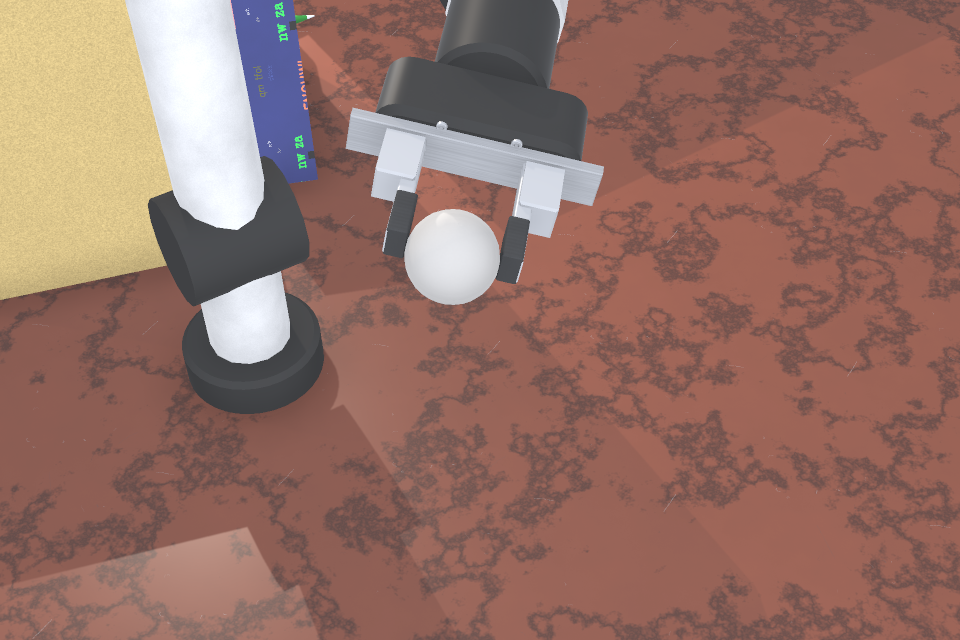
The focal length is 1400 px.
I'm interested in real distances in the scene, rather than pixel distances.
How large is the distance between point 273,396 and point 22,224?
24.1 cm

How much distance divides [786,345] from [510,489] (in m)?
0.246

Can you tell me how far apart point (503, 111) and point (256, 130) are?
1.835ft

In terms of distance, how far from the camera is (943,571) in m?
0.914

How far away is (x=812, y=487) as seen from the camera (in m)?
0.962

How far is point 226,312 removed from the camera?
3.178 ft

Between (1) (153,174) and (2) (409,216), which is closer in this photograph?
(2) (409,216)

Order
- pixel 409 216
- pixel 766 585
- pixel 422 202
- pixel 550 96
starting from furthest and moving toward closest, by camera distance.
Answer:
pixel 422 202
pixel 766 585
pixel 550 96
pixel 409 216

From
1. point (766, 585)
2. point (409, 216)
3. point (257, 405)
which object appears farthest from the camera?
point (257, 405)

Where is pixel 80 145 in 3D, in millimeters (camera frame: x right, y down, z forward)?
(-292, -127, 1025)

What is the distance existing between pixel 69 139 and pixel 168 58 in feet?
0.755

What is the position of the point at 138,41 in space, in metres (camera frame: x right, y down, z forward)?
(-0.201, -0.164, 0.825)

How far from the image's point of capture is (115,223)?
108.4cm

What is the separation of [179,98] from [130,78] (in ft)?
0.574

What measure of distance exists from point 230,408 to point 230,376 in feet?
0.091

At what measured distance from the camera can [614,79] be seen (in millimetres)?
1284

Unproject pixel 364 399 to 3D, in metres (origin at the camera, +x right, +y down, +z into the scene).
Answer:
(-0.084, 0.058, 1.026)

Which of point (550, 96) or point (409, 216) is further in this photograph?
point (550, 96)

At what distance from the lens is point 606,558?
0.927m

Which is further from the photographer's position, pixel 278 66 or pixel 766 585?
pixel 278 66

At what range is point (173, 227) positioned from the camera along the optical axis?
0.904 metres

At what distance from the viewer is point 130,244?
43.41 inches

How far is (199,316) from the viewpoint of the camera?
1039 millimetres
